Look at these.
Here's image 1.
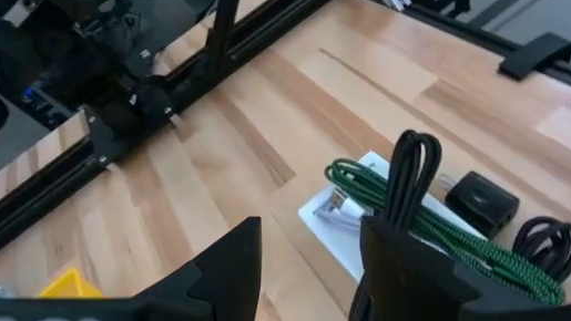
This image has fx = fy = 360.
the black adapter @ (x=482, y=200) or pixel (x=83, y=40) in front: black adapter @ (x=482, y=200)
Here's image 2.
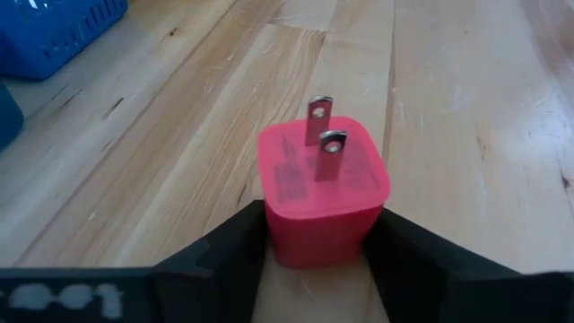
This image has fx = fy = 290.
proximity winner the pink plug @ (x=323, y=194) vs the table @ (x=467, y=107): pink plug
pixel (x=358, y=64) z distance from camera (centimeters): 17
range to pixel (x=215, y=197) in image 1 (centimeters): 39
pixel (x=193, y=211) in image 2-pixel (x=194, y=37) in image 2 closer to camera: pixel (x=193, y=211) in image 2
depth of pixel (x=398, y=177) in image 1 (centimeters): 24
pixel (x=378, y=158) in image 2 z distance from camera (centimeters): 8
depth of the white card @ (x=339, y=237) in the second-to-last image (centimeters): 28
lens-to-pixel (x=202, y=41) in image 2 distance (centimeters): 19
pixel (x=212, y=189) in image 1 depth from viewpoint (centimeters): 40
